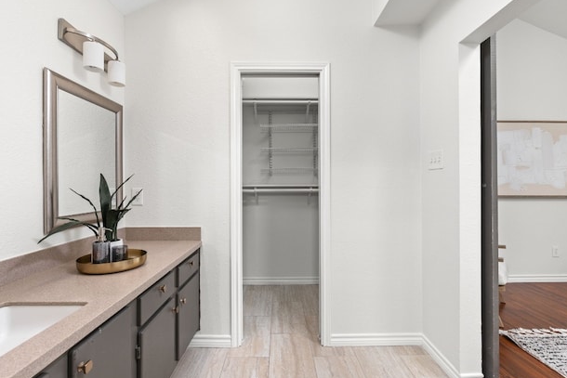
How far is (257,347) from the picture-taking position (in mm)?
2389

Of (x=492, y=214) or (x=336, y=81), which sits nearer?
(x=492, y=214)

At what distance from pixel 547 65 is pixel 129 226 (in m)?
4.58

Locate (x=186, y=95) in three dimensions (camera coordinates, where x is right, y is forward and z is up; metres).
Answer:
(-0.69, 2.40, 0.67)

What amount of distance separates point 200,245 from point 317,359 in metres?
1.09

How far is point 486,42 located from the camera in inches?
76.4

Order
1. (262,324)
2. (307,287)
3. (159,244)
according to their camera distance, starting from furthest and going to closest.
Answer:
(307,287) > (262,324) > (159,244)

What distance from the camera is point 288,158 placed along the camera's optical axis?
391cm

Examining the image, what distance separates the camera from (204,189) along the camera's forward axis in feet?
7.92

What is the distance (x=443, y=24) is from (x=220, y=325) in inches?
97.7

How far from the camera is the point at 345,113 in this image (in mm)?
2418

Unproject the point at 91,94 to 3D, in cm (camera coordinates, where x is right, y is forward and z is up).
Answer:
(-112, 197, 55)

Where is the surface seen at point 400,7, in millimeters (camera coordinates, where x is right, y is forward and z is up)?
(752, 2177, 1170)

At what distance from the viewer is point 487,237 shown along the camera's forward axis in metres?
1.95

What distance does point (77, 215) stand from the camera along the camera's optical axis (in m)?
1.84

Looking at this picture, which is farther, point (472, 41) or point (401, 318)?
point (401, 318)

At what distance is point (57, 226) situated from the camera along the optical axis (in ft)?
5.43

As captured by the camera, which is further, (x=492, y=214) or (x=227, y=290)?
(x=227, y=290)

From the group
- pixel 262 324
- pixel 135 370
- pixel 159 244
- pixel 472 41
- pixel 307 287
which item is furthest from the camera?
pixel 307 287

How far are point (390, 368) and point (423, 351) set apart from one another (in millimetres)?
357

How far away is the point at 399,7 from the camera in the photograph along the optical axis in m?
2.18

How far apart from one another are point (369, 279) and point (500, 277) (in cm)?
127

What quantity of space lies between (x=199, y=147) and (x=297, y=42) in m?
1.03
